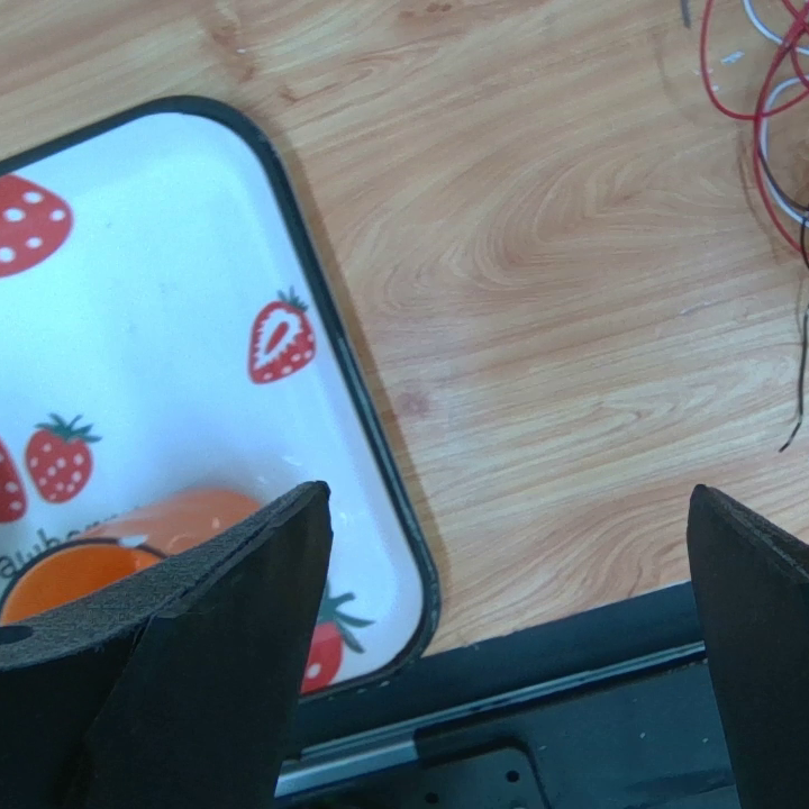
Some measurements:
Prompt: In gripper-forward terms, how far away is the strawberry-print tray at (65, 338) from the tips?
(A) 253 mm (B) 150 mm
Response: (B) 150 mm

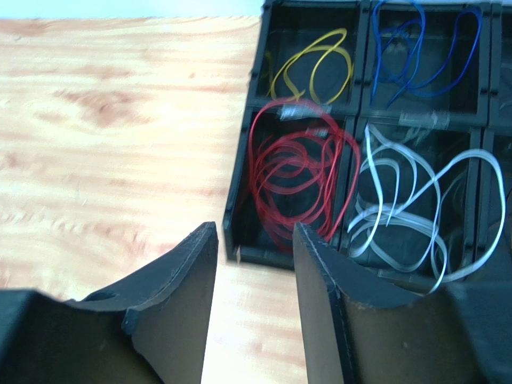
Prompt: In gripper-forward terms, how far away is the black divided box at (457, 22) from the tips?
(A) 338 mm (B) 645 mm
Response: (A) 338 mm

